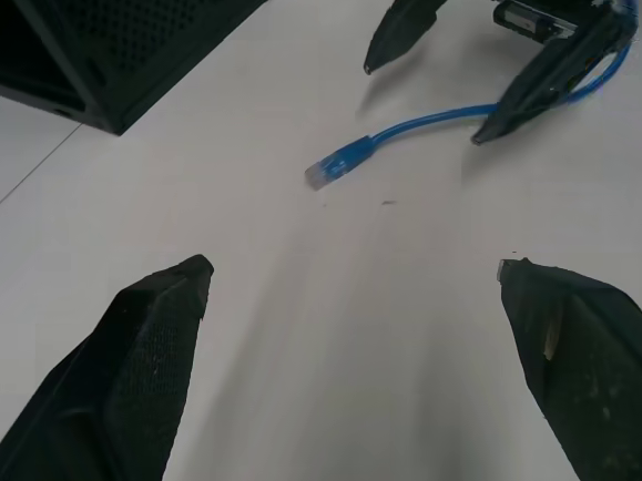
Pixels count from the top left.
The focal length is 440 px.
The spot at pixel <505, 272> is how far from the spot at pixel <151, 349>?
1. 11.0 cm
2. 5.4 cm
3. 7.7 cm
3. 7.7 cm
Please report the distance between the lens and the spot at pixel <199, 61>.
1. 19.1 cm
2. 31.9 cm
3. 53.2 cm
2. 31.9 cm
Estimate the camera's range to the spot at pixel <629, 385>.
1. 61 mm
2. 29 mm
1. 61 mm
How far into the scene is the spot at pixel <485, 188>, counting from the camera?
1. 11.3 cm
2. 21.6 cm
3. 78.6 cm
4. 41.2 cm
2. 21.6 cm
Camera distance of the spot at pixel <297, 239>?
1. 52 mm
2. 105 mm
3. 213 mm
3. 213 mm
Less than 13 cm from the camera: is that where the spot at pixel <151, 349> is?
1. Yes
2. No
1. Yes
